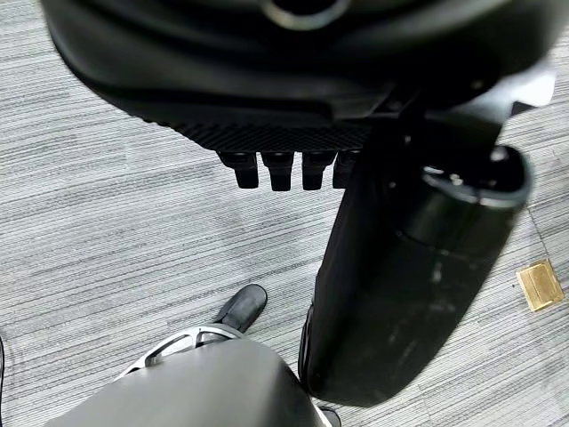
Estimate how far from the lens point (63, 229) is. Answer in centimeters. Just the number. 56.6
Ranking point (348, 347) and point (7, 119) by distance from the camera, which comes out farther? point (7, 119)
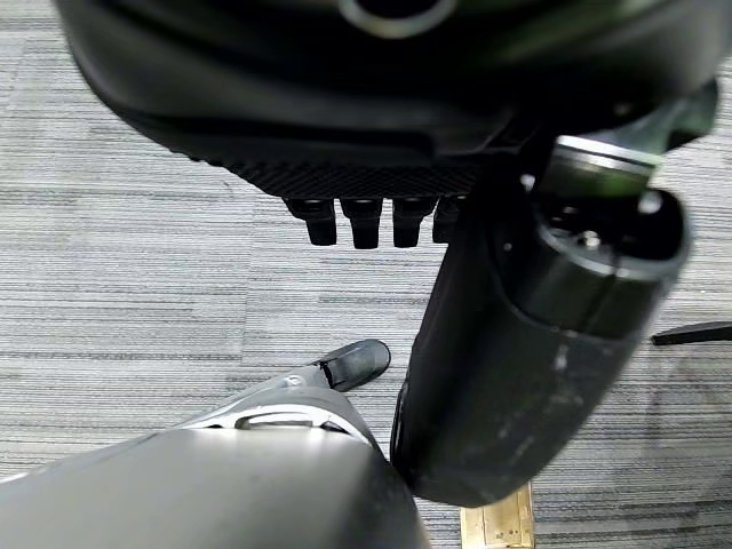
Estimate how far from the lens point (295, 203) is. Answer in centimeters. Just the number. 11.2
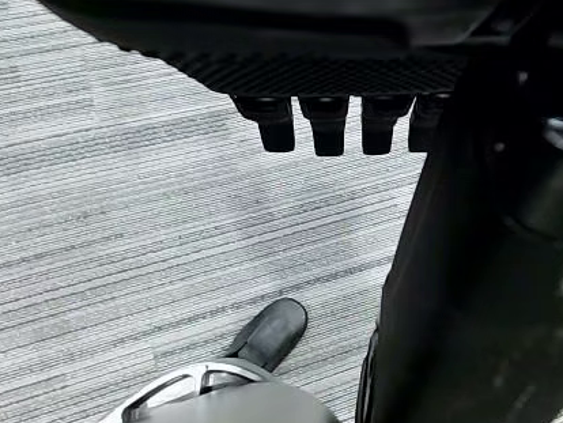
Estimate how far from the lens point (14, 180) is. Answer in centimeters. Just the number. 65.0
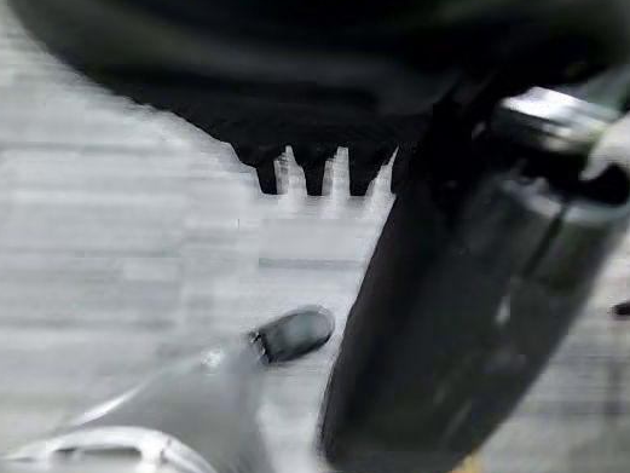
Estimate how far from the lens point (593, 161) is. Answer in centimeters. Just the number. 5.0
